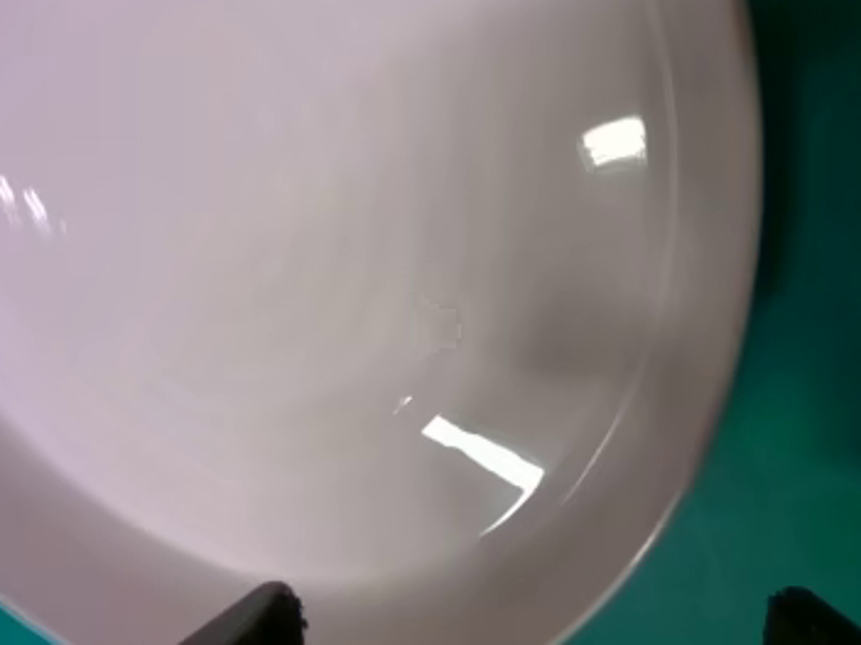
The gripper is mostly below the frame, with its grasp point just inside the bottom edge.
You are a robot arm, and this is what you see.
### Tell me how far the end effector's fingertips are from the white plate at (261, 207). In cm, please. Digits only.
8.3

